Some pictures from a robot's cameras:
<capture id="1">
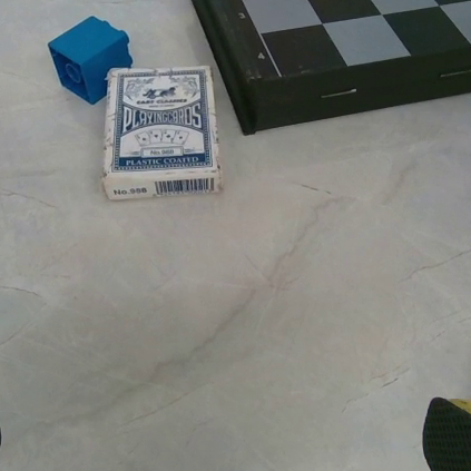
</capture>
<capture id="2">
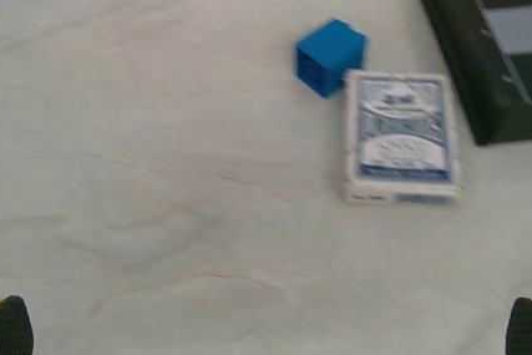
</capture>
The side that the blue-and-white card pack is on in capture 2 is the right.
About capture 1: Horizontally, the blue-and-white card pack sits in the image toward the left.
